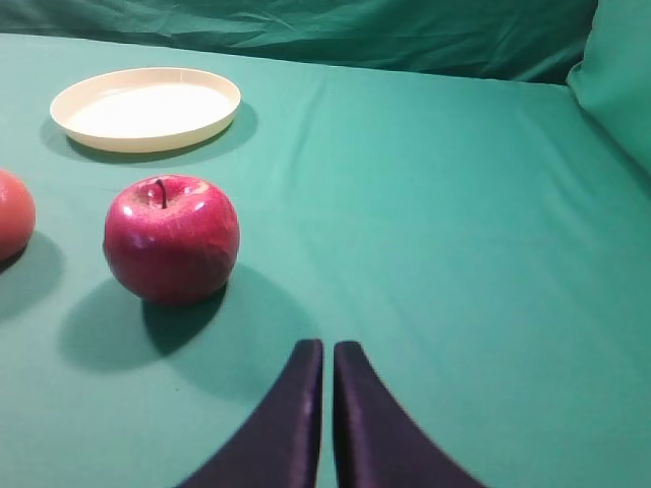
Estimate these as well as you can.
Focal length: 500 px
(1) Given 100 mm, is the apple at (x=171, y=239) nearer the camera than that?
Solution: no
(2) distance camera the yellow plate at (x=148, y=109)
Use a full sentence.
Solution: From where the picture was taken, the yellow plate at (x=148, y=109) is about 540 mm away.
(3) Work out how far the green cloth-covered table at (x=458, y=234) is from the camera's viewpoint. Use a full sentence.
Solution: The green cloth-covered table at (x=458, y=234) has a depth from the camera of 385 mm.
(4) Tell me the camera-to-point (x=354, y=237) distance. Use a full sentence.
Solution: Point (x=354, y=237) has a depth from the camera of 378 mm.
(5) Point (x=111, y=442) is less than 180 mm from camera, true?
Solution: no
